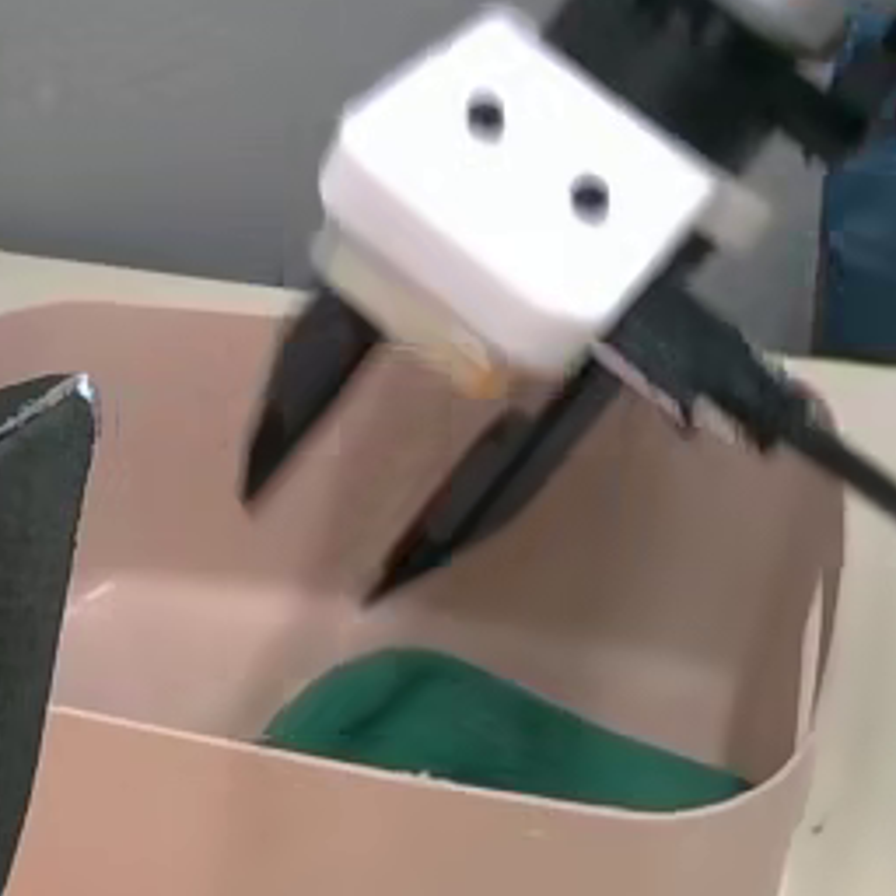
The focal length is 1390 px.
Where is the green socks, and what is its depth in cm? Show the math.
Pixel: (505, 712)
Edges: (304, 691), (734, 770)
Span in pixels = sqrt((734 - 304)^2 + (770 - 691)^2) = 437 px
Real span: about 10.1 cm
Distance from the camera = focal length * real span / span in pixels = 1390 * 10.1 / 437 = 32.1 cm
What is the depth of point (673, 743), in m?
0.361
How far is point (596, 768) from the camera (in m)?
0.315
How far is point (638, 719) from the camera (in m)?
0.367
